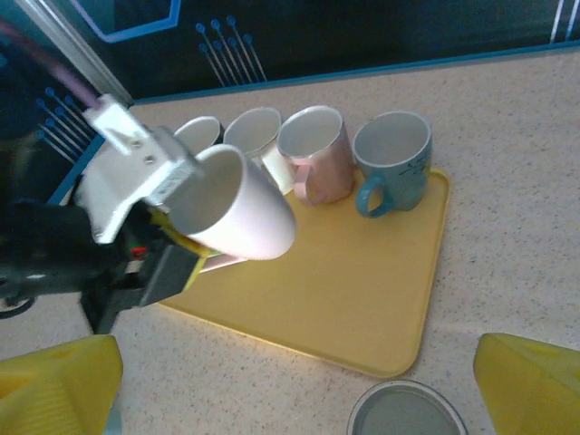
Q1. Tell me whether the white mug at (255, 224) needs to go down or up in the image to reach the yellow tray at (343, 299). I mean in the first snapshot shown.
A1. Down

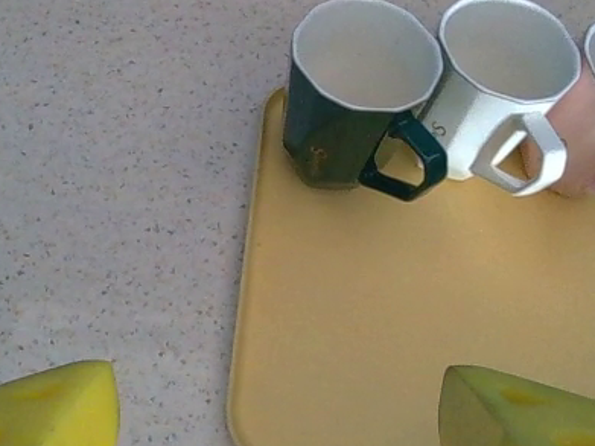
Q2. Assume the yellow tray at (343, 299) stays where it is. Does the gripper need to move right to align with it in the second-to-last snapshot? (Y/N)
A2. Y

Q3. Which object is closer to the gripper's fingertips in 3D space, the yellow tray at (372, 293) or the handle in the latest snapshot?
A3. The handle

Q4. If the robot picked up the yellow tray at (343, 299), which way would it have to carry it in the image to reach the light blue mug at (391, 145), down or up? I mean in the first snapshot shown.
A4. Up

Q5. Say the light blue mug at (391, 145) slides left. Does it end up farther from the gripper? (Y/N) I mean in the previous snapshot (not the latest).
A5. N

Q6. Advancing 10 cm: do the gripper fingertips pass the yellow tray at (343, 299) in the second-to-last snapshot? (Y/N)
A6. N

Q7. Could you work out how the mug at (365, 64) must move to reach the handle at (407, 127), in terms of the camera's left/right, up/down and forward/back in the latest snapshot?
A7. Right by 2 cm, down by 4 cm, back by 2 cm

